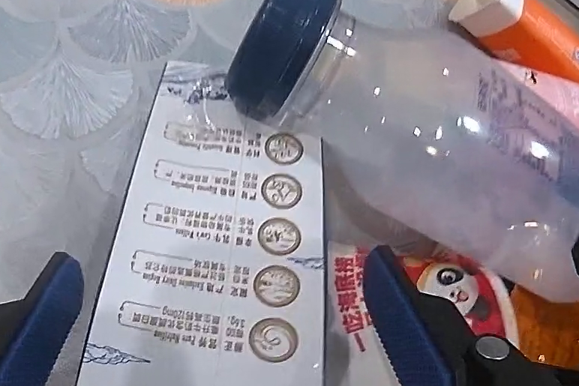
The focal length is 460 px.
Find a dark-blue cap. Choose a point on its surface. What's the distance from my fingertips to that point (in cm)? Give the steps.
Where the fingertips would meet: at (225, 259), depth ≈ 13.1 cm
Dark-blue cap: at (282, 40), depth ≈ 11.4 cm
Forward = object depth - fingertip depth = 11.4 - 13.1 = -1.7 cm
Right of the fingertips ≈ 1.4 cm
Down from the fingertips ≈ -6.0 cm
Straight-line distance = √(forward² + right² + down²) = √((-1.7)² + 1.4² + (-6.0)²) = 6.4 cm
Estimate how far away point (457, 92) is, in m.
0.114
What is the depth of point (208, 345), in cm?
9.4
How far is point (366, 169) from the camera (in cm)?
12.6
